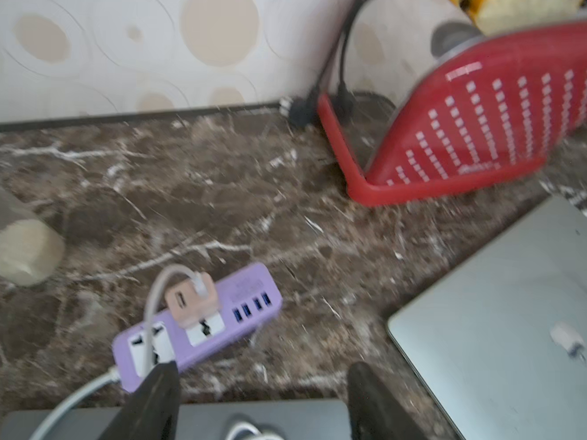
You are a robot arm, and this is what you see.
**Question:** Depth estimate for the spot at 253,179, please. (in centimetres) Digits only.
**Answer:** 39

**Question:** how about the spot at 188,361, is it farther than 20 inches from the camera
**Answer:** no

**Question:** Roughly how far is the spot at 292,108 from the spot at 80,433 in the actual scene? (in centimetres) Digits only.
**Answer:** 41

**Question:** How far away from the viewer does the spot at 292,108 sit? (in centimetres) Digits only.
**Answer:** 42

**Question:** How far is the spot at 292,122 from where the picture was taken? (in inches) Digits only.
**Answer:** 17

